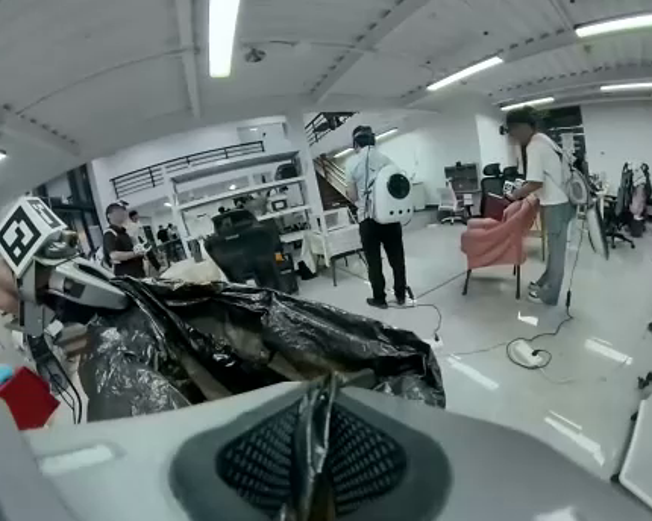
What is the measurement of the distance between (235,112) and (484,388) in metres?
4.390

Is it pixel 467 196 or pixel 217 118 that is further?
pixel 467 196

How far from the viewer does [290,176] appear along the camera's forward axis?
3373 mm

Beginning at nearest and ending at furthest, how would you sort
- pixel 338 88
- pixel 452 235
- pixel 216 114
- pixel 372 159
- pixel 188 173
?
pixel 372 159 → pixel 188 173 → pixel 216 114 → pixel 338 88 → pixel 452 235

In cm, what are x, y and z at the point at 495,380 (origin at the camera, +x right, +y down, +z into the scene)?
(97.9, 67.6, 105.8)

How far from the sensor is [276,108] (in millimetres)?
3404

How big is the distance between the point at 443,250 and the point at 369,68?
9.971 ft

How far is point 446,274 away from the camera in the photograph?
2.559m

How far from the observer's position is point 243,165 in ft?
10.696

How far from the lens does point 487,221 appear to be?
214.7 cm

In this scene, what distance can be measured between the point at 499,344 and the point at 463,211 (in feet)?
14.887

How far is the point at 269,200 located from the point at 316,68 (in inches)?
80.79

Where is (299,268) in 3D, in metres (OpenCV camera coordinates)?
(-0.395, 0.123, 3.406)

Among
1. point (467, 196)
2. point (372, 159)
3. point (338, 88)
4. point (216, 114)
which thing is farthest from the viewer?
point (467, 196)

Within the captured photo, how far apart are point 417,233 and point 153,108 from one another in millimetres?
5218

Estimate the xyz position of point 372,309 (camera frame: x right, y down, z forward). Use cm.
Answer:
(45.0, 47.4, 216.9)

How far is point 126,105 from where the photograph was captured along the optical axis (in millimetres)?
2046

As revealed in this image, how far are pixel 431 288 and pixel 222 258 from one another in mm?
2039

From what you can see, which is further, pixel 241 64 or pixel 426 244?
pixel 426 244

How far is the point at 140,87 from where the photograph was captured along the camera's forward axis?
1.859 m

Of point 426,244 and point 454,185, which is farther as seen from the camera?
point 454,185

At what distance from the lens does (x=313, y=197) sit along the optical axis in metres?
3.702

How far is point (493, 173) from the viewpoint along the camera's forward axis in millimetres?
2983
